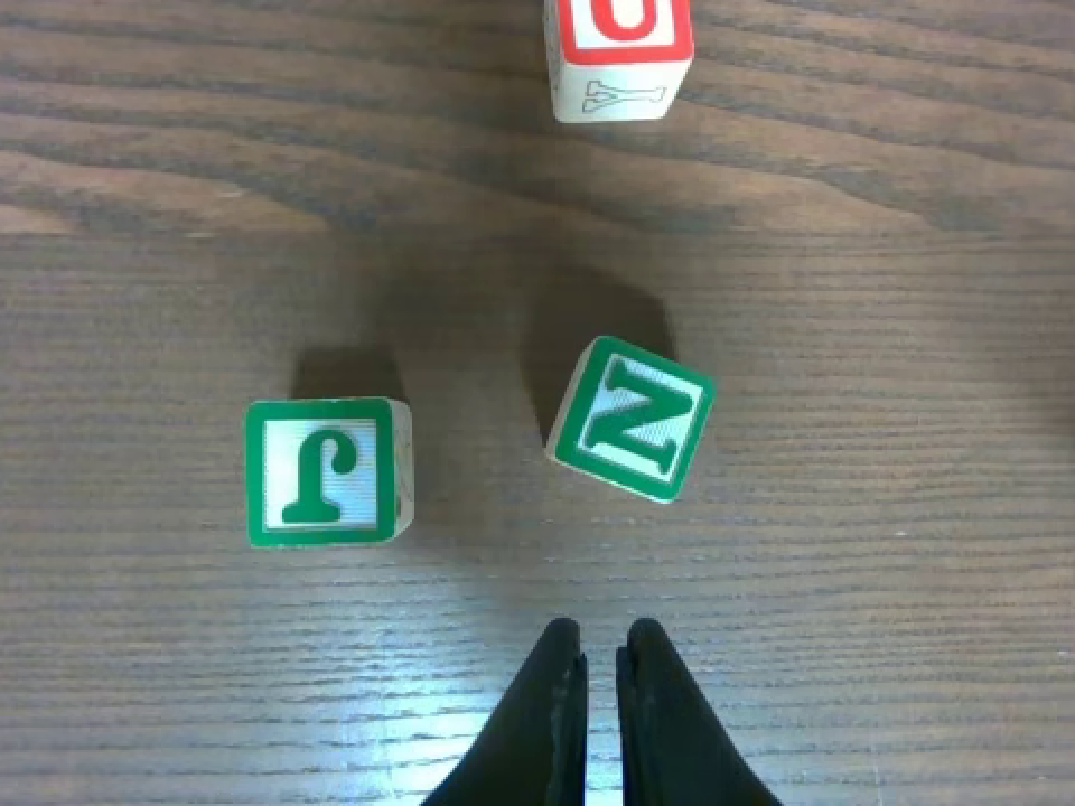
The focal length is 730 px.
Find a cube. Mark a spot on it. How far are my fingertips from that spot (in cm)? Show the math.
Where the fingertips would meet: pixel (589, 662), depth ~ 9.5 cm
Cube: pixel (330, 446), depth ~ 14.9 cm
Forward = object depth - fingertip depth = 14.9 - 9.5 = 5.4 cm
Right of the fingertips ~ -5.4 cm
Down from the fingertips ~ -2.5 cm
Distance = sqrt(forward**2 + right**2 + down**2) = sqrt(5.4**2 + (-5.4)**2 + (-2.5)**2) = 8.0 cm
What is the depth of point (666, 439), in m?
0.16
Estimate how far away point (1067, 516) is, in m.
0.20
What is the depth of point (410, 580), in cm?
18.0
